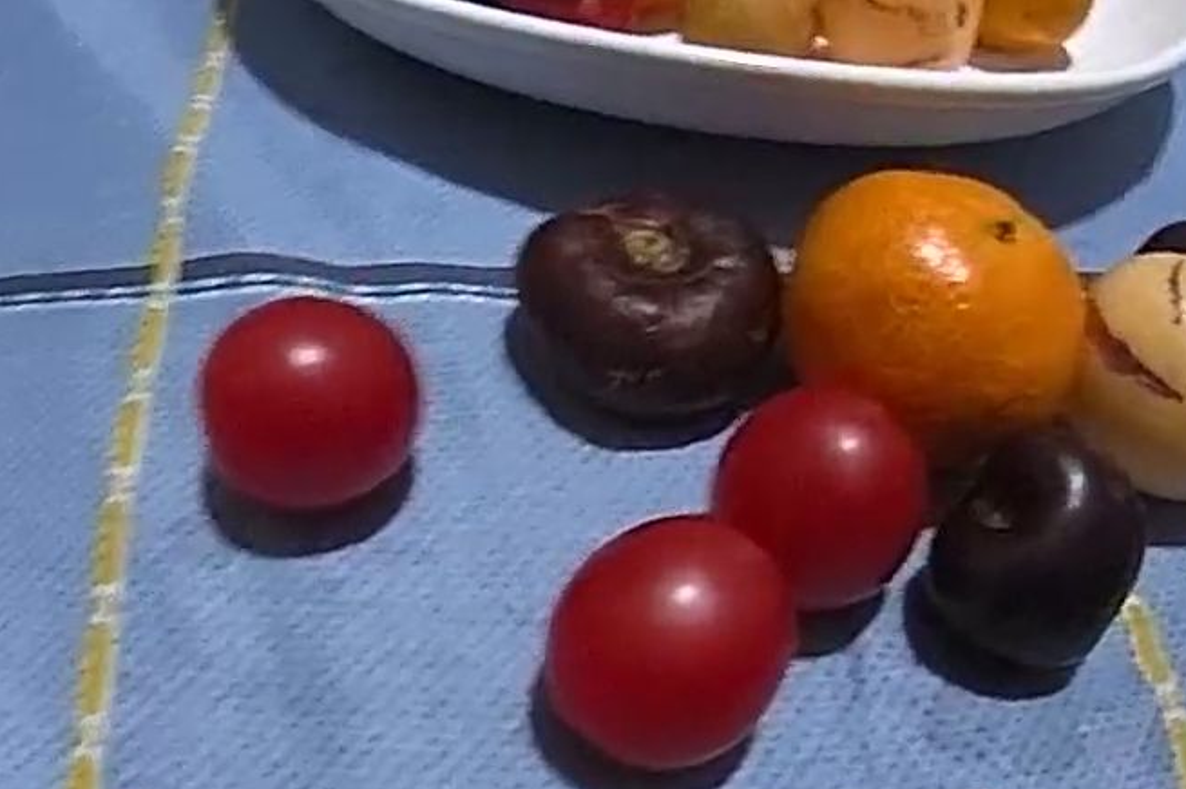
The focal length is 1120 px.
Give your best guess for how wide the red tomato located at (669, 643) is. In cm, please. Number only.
2.8
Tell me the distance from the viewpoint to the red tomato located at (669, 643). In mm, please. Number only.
127
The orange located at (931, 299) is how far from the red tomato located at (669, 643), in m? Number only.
0.061
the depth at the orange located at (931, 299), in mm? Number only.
144
